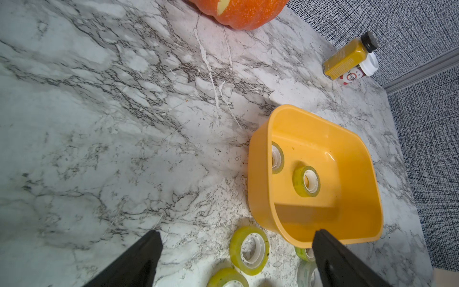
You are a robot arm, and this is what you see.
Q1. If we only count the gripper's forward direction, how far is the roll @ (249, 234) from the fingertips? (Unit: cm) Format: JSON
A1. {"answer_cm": 6.4}

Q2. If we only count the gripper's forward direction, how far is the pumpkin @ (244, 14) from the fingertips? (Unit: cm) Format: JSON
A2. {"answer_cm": 22.3}

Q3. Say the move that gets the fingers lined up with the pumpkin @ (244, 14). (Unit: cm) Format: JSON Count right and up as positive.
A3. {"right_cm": 1.5, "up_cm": 14.2}

